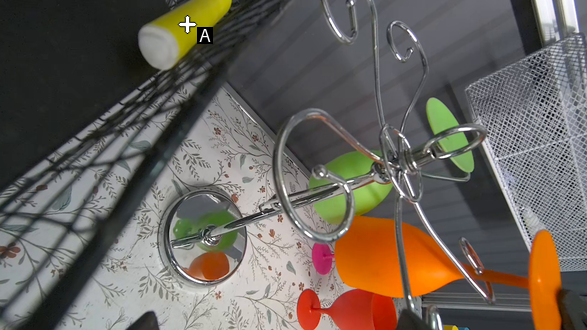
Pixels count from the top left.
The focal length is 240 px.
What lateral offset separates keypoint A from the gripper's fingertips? 3.9 cm left, approximately.
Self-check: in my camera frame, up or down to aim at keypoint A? Up, toward keypoint A.
